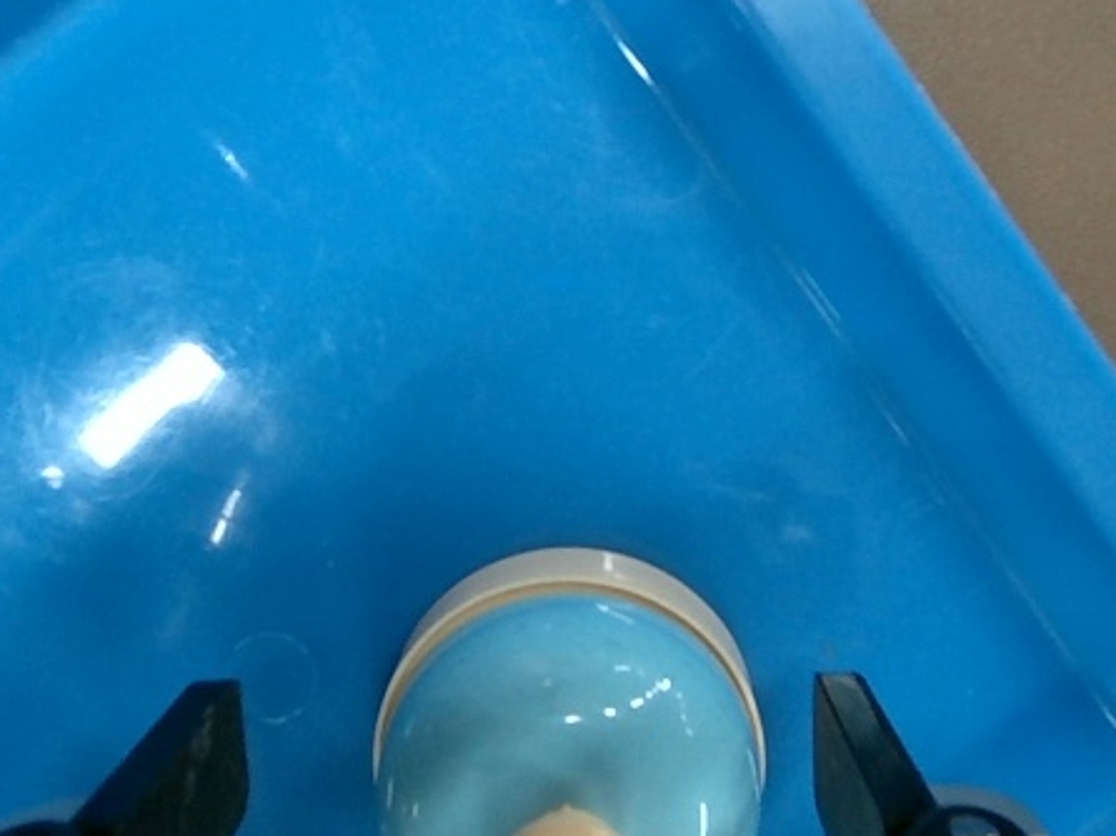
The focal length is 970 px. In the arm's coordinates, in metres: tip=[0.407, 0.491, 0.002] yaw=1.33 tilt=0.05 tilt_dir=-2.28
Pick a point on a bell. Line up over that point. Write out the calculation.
Bell: pixel (566, 737)
Where the gripper would land: (527, 694)
Error right in the image ≈ 0.009 m
Error up in the image ≈ 0.008 m (measured parallel to the ground, though from here the point appears below the landing spot)
Image right, in the arm's axes = (cos(yaw), sin(yaw)) = (cos(1.33), sin(1.33)) = (0.238, 0.971)
Image up, in the arm's axes = (-sin(yaw), cos(yaw)) = (-0.971, 0.238)
Move = error right × image right + error up × image up = 0.009 × (0.238, 0.971) + 0.008 × (-0.971, 0.238) = (-0.006, 0.011) m
New position = tip + move = (0.407, 0.491) + (-0.006, 0.011) = (0.401, 0.502) m
Distance to move = √((-0.006)² + 0.011²) = 0.013 m
Already lined up (within 0.02 m)? 0.013 < 0.02, so yes
